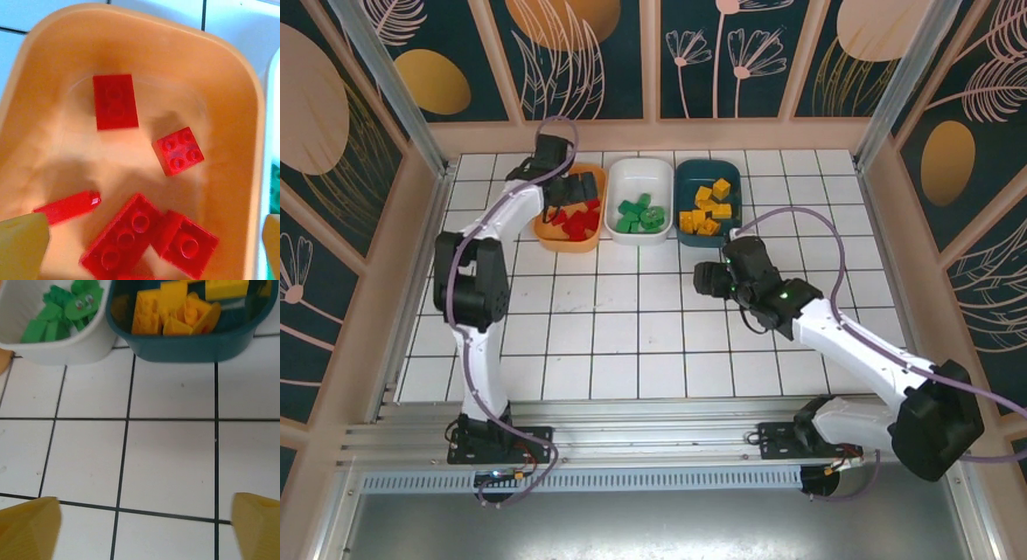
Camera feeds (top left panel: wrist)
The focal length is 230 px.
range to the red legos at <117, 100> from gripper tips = 11.6 cm
